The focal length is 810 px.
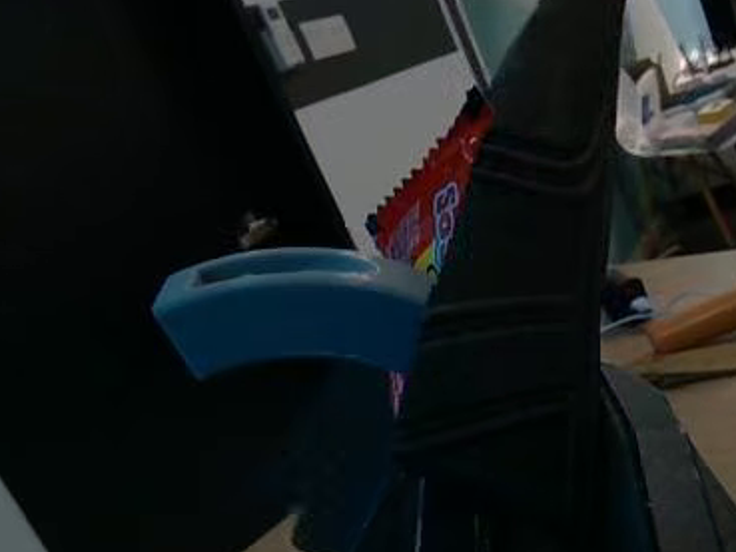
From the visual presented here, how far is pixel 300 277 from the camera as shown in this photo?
95 mm

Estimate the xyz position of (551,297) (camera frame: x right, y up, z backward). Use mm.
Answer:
(19, -2, -83)

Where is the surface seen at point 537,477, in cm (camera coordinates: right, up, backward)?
(1.7, -2.0, -7.9)

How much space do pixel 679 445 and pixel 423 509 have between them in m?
0.027

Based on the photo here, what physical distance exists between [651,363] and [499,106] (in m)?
0.638

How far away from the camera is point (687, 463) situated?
77 mm

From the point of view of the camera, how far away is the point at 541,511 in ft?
0.260

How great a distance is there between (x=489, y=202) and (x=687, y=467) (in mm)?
34

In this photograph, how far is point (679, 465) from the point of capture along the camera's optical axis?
0.077m

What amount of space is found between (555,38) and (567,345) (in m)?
0.036

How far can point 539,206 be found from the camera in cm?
8.6

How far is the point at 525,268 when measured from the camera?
0.084 m

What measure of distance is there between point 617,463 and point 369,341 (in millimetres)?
32

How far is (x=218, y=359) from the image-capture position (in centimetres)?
9.4

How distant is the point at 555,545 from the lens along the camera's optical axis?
8.6 centimetres

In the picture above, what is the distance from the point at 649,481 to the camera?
0.074m

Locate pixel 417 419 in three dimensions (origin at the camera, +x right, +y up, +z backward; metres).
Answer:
(0.005, -0.014, -0.080)
